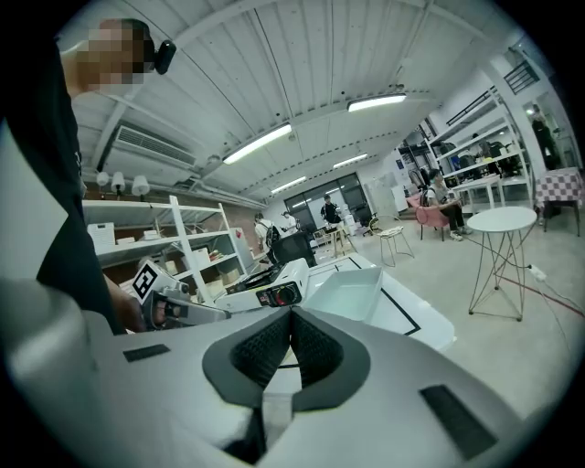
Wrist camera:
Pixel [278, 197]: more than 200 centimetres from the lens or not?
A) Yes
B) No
A
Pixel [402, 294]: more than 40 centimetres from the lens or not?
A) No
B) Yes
A
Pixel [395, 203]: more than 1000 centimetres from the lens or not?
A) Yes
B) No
B
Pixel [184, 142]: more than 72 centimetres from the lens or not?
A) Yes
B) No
A
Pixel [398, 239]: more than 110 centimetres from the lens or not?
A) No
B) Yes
B
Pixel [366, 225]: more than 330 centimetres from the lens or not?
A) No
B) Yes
B
